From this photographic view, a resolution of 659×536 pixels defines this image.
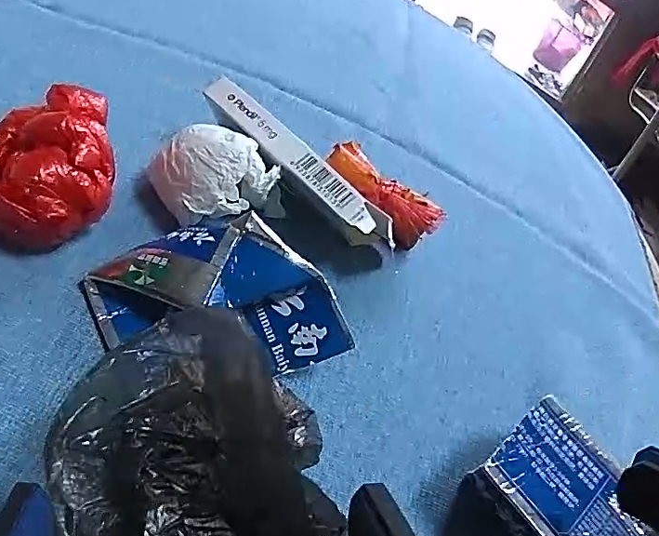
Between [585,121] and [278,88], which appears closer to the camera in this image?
[278,88]

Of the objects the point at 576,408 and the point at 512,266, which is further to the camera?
the point at 512,266

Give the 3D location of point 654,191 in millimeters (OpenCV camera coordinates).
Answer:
(1599, -414, 2441)

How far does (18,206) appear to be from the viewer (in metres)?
0.198

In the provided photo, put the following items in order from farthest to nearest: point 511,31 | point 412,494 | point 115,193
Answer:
point 511,31
point 115,193
point 412,494

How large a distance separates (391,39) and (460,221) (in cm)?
28.3

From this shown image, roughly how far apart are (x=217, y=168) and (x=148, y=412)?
14.2 centimetres

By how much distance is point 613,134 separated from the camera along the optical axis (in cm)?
247.6

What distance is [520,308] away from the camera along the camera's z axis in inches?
12.99

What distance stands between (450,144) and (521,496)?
0.301 m

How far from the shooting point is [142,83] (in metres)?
0.332

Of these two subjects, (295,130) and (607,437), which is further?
(295,130)

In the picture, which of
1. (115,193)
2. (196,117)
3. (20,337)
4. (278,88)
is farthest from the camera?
(278,88)

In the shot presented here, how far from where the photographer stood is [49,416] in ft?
0.569

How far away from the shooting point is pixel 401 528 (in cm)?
9.5

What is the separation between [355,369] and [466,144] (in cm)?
27.0

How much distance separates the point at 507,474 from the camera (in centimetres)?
19.9

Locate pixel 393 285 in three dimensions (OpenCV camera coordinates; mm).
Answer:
(33, 8, 293)

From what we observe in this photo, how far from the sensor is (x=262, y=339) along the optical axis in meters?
0.220

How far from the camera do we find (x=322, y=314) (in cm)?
22.2

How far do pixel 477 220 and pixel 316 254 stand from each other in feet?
0.465

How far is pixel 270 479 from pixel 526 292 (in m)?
0.270

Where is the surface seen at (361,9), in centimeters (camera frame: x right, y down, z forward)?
(4.8, -28.7, 59.5)
